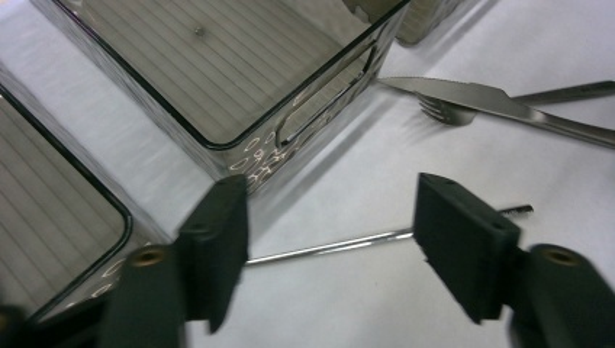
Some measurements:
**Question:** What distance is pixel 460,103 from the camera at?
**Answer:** 0.237 m.

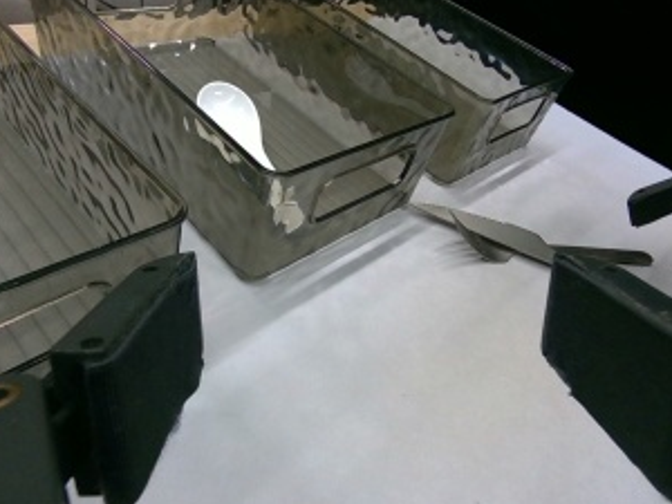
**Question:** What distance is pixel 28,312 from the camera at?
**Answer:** 0.154 m.

